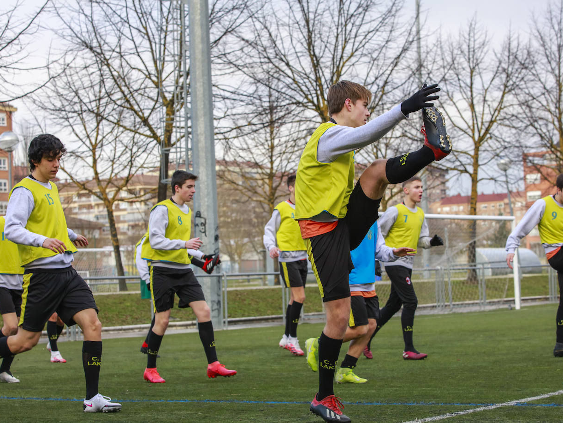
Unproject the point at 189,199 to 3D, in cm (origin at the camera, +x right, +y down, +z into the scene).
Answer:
(-97, -13, 698)

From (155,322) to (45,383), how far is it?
50.3 inches

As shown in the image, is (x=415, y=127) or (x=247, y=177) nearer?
(x=415, y=127)

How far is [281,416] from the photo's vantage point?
425 centimetres

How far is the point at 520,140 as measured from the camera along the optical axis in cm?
2435

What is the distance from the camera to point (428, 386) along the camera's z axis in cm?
540

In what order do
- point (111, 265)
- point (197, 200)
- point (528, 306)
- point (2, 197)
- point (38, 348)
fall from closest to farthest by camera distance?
point (38, 348)
point (197, 200)
point (528, 306)
point (111, 265)
point (2, 197)

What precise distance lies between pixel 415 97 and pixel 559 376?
351cm

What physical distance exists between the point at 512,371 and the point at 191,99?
35.1 ft

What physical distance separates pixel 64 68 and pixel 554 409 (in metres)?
10.7

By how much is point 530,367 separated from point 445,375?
0.97 meters

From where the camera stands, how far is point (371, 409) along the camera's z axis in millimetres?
4415

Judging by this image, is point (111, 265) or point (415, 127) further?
point (111, 265)

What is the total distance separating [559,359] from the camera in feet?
22.7

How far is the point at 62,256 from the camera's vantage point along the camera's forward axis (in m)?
5.07

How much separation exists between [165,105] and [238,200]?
7438mm

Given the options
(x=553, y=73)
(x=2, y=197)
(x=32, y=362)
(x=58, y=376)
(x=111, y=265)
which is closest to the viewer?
(x=58, y=376)

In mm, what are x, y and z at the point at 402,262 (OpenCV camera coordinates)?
(1424, 593, 7806)

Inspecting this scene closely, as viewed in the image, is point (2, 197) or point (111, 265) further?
point (2, 197)

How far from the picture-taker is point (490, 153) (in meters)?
24.4

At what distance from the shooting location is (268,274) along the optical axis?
51.2 ft

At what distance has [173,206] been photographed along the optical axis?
6970mm

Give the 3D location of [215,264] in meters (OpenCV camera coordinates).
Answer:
(-0.67, 0.54, 6.79)
